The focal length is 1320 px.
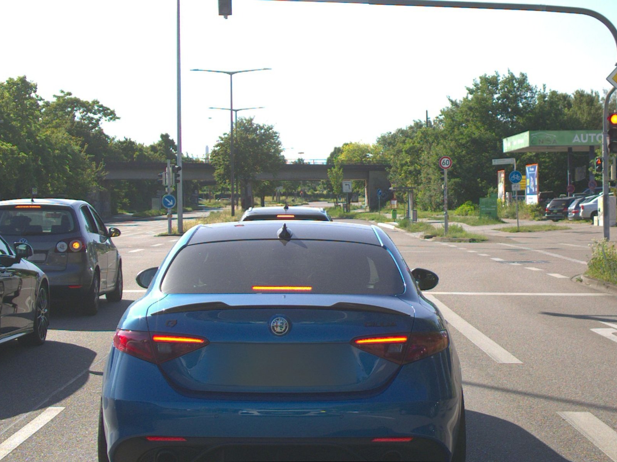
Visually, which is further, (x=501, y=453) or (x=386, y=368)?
(x=501, y=453)

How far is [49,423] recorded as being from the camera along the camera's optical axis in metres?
9.08

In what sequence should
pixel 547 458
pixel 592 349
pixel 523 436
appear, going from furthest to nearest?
1. pixel 592 349
2. pixel 523 436
3. pixel 547 458

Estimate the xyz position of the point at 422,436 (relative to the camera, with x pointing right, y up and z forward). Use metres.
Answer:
(0.53, -0.95, 6.12)

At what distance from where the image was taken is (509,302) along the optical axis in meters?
20.7

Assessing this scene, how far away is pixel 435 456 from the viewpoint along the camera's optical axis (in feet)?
20.6

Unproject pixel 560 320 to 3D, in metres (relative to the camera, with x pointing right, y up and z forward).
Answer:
(3.40, -1.20, 17.78)

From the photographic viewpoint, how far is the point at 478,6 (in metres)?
26.1

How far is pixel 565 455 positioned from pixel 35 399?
13.9 ft

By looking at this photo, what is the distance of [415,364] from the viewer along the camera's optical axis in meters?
6.20

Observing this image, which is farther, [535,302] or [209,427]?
[535,302]

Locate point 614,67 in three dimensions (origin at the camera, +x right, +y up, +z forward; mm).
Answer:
(6079, 3216, 26124)

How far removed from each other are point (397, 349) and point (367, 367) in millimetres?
173

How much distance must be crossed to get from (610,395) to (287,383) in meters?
5.42

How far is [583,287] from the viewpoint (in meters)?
24.2

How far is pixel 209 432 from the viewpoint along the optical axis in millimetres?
6069

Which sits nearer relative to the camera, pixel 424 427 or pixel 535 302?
pixel 424 427

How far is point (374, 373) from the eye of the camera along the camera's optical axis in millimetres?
6181

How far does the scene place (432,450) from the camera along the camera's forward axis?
6133 mm

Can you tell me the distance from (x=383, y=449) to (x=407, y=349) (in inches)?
18.7

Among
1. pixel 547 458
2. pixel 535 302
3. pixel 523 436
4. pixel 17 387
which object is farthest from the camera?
pixel 535 302

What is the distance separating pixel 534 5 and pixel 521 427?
18.2m

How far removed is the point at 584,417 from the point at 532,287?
1487cm
